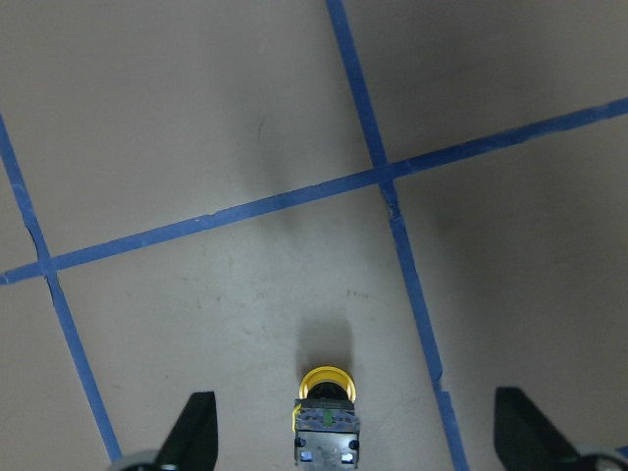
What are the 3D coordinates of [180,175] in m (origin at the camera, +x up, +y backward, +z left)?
(0.042, -0.305, 0.092)

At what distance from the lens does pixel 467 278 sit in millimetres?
310

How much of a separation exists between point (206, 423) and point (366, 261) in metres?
0.19

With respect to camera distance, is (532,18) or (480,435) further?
(480,435)

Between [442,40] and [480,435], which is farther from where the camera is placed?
[480,435]

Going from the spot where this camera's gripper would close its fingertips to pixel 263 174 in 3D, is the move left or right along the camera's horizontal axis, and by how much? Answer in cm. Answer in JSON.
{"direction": "left", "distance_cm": 4.8}

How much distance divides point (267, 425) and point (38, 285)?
190 millimetres

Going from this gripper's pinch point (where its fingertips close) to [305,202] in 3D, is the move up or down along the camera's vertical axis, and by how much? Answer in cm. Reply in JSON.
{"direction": "up", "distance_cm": 8.1}

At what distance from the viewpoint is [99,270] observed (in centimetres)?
31.6

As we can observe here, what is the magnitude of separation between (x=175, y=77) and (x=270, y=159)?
0.266 feet

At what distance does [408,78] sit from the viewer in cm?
29.3

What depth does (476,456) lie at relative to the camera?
328mm

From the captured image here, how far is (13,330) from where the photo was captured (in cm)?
32.4

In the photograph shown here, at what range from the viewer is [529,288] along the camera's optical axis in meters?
0.31

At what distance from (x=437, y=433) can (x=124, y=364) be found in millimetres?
230

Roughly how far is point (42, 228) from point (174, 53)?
149 mm

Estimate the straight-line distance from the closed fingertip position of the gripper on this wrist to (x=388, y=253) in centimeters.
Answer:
16.0

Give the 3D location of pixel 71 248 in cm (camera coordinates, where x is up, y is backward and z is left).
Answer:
(-0.8, -31.4, 17.0)

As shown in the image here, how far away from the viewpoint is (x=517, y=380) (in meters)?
0.32

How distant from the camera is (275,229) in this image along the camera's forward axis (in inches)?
12.16

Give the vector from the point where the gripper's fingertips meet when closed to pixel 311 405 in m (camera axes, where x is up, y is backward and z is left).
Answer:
(-0.044, -0.113, 0.016)

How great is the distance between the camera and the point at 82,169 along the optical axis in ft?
1.00

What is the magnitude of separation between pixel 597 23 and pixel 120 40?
0.30 m

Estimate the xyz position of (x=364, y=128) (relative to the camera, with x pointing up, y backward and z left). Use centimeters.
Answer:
(7.2, -29.8, -3.1)
